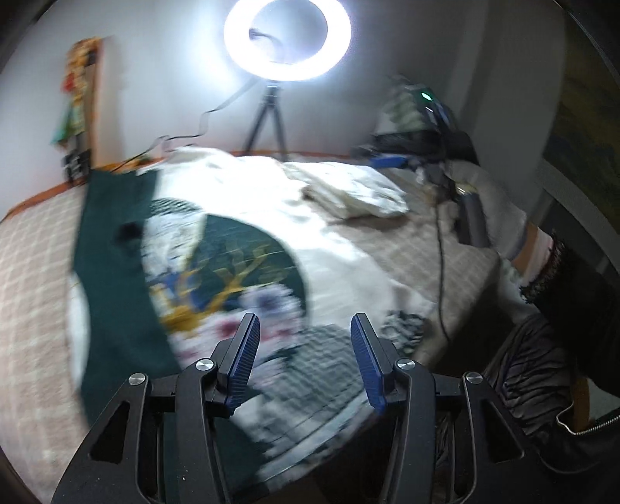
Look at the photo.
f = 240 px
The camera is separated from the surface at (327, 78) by 54 cm.
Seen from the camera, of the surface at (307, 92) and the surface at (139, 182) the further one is the surface at (307, 92).
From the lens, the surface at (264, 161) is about 51 cm away.
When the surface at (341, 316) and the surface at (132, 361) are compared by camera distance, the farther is the surface at (341, 316).
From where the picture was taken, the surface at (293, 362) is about 18 cm away.
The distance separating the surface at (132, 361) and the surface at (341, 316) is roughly 20 cm.
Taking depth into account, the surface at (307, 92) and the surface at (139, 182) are 49 cm apart.
